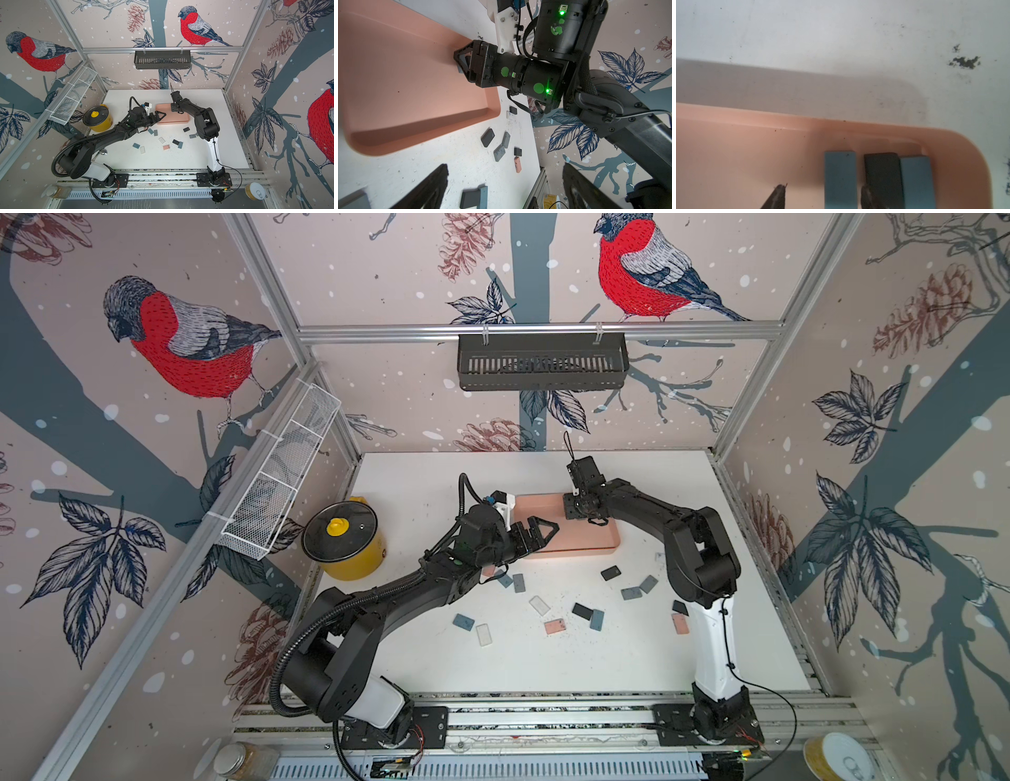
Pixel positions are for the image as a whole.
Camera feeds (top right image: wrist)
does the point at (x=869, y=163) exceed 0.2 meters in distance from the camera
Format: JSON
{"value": false}
